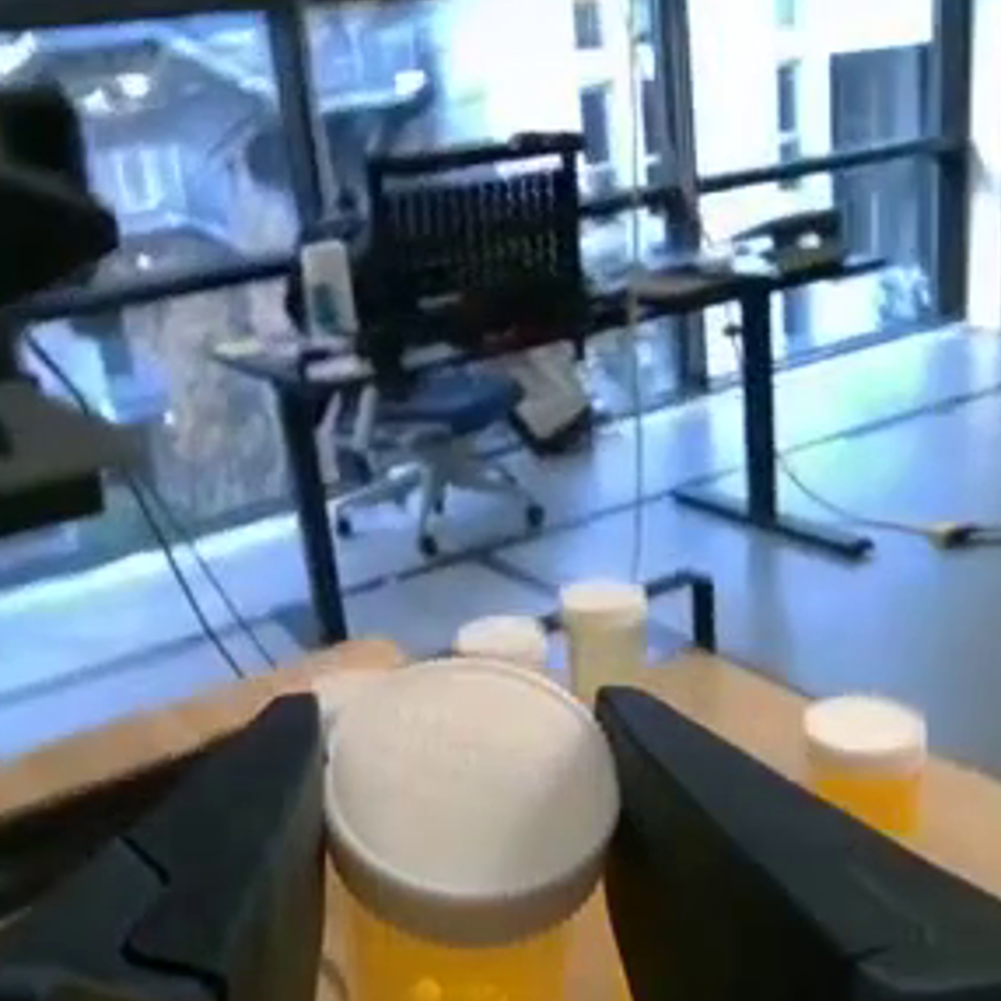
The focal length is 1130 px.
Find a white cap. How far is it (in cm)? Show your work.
Position in the image: (467, 775)
Edge pixels: (472, 659), (472, 943)
Size in pixels = 943 − 659 = 284 px
True size ≈ 2.5 cm
Depth = focal length × true size ÷ size in pixels = 1130 × 2.5 ÷ 284 = 9.9 cm
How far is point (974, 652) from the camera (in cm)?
240.7
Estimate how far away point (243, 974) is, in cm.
6.3
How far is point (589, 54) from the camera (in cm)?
421.2
